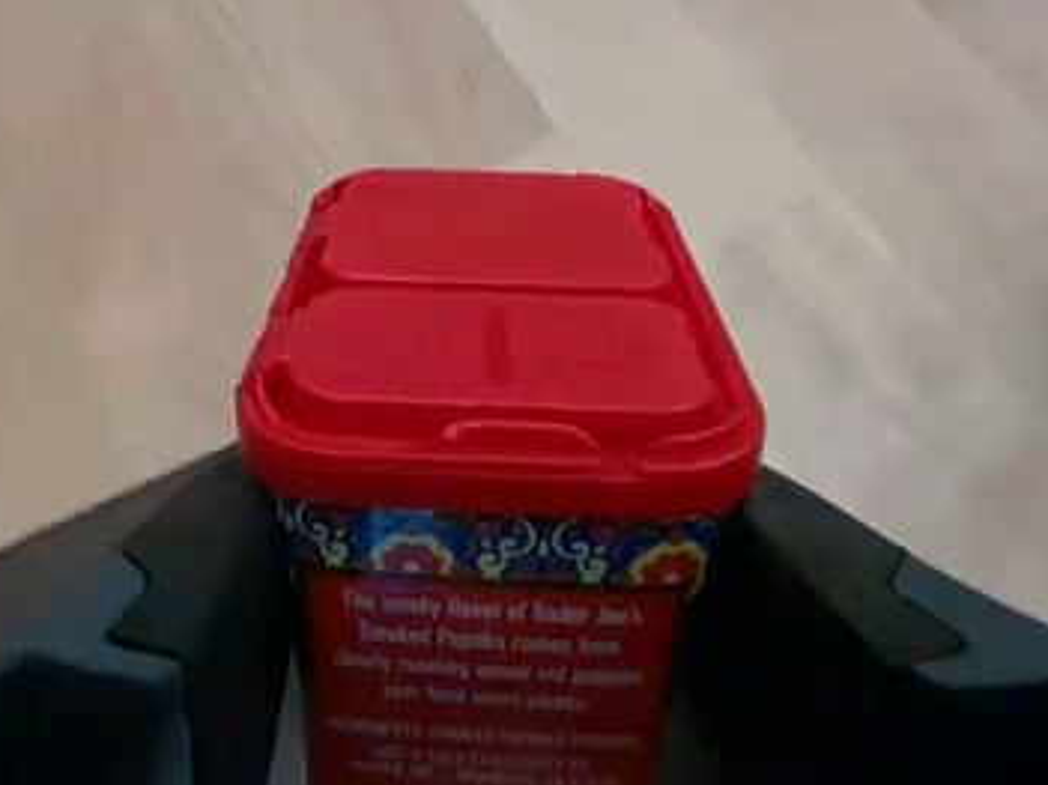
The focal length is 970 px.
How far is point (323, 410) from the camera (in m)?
0.079
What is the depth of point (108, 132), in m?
0.297
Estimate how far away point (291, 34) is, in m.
0.294
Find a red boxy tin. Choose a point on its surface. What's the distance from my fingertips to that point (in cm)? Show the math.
Where the fingertips would meet: pixel (484, 467), depth ~ 10.9 cm
Red boxy tin: pixel (500, 413), depth ~ 7.8 cm
Forward = object depth - fingertip depth = 7.8 - 10.9 = -3.1 cm
Right of the fingertips ~ -0.2 cm
Down from the fingertips ~ -1.0 cm
Total distance = sqrt(forward**2 + right**2 + down**2) = sqrt((-3.1)**2 + (-0.2)**2 + (-1.0)**2) = 3.3 cm
